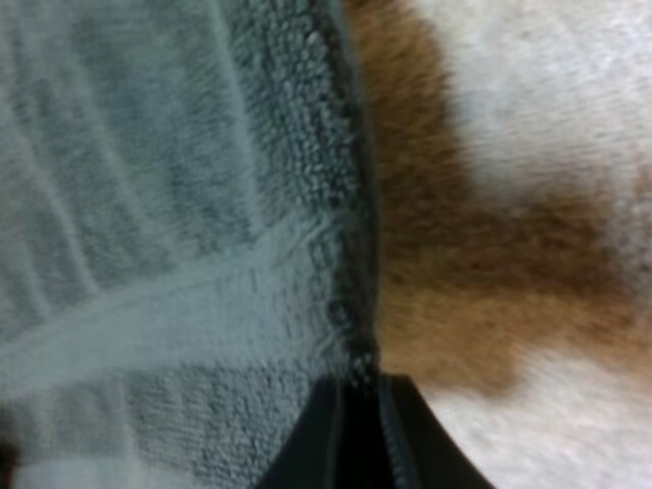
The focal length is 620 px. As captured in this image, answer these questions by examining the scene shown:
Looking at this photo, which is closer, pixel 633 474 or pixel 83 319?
pixel 633 474

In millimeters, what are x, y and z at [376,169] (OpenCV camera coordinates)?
(10, -19, 142)

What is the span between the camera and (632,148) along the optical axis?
123mm

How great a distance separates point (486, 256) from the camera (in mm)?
153

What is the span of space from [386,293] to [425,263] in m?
0.02

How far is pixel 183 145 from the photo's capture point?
151mm

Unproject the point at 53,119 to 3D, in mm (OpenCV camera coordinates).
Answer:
(-79, -38, 176)

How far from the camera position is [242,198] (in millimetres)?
145

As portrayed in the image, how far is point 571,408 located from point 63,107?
156 millimetres

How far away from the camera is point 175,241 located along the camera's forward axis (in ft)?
0.54

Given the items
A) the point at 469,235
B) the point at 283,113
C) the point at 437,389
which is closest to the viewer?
the point at 283,113

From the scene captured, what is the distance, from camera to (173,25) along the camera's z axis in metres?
0.14

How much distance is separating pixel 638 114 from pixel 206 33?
8.9 centimetres

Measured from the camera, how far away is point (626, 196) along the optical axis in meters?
0.13

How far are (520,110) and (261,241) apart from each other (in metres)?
0.06

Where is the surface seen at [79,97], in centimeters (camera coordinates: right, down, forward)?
(-6.7, -4.1, 16.5)

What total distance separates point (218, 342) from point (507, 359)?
0.249 ft

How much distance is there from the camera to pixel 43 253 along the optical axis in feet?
0.68

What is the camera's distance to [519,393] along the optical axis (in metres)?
0.17

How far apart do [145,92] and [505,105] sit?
0.278ft

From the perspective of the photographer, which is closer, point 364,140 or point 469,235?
point 364,140

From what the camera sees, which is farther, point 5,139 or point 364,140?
point 5,139

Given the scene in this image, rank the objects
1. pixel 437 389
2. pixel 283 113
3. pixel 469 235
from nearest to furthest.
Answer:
1. pixel 283 113
2. pixel 469 235
3. pixel 437 389
